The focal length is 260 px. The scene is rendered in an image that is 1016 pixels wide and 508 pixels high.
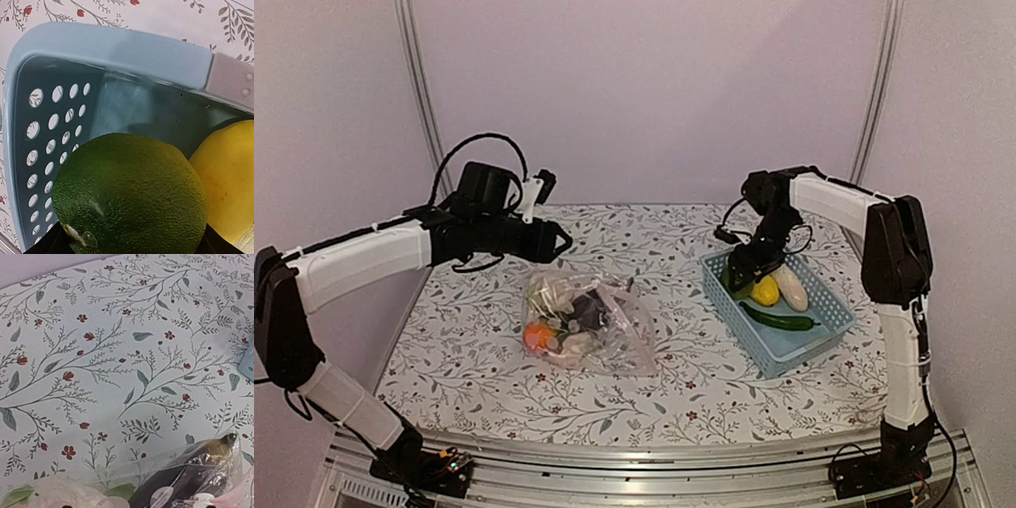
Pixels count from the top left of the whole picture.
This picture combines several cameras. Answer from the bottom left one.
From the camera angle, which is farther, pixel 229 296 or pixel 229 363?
pixel 229 296

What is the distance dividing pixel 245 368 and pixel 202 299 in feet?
0.555

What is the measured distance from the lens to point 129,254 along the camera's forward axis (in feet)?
1.668

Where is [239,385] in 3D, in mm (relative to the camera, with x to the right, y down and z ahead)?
(175, 6, 377)

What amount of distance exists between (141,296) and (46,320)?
0.172 meters

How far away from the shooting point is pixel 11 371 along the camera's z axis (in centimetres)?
34.1

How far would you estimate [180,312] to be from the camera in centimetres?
43.7

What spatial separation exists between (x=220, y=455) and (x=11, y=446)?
239 mm

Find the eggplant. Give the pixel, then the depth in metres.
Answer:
[187, 485], 0.190 metres

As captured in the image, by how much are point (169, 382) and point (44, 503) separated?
236 millimetres

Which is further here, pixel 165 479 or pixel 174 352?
pixel 174 352

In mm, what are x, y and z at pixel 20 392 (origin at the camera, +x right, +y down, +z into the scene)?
(-142, 14, 328)

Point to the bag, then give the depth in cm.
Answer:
(232, 458), 20.6 cm

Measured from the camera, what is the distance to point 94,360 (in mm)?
367

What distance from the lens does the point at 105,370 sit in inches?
14.18

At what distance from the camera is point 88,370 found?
35.7 cm

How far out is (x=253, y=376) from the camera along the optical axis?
37.0 centimetres

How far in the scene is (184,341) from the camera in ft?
1.327
